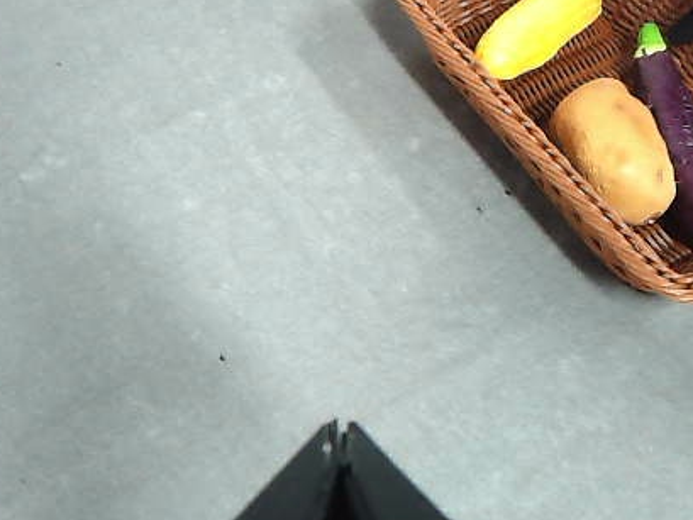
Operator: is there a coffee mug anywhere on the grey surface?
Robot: no, there's no mug
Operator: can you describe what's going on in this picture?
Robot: a brown woven basket sits in the top right corner on a plain grey surface, with some vegetables or toy versions of them inside. there's a yellow one, a tan potato and a dark purple eggplant with a green tip. the dark tips of a gripper poke in at the bottom, and most of the surface is empty apart from a few little specks.
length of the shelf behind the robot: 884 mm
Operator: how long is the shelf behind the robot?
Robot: the shelf behind the robot is 884 mm long.
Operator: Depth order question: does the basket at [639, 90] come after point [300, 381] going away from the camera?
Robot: yes
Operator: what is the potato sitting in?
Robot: the brown woven basket
